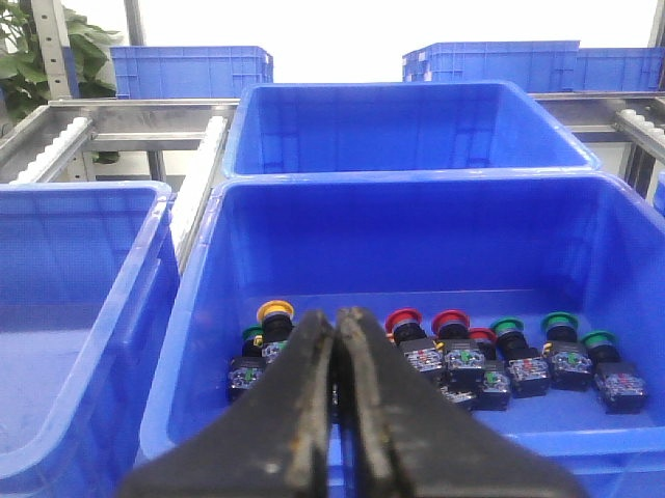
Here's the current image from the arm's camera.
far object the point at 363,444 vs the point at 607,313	The point at 607,313
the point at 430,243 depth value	58.6cm
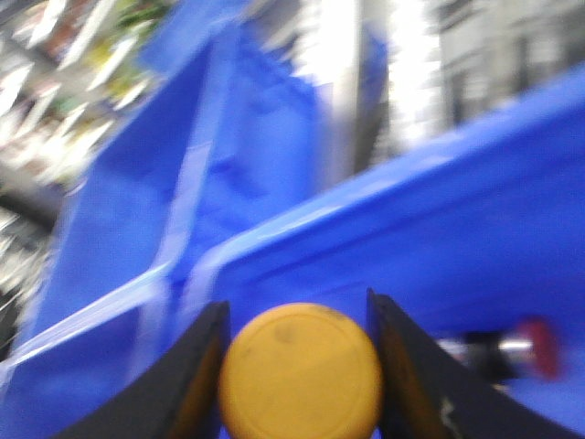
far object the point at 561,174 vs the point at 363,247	The point at 363,247
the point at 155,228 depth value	81.9cm
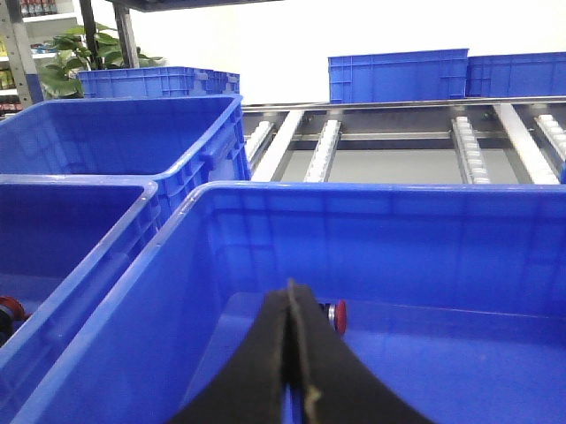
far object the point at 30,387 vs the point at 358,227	The point at 358,227
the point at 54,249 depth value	59.6cm
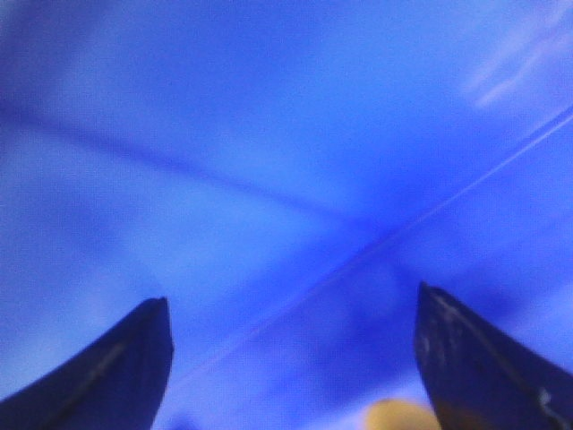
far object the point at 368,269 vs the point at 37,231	The point at 368,269
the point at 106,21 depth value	6.2cm
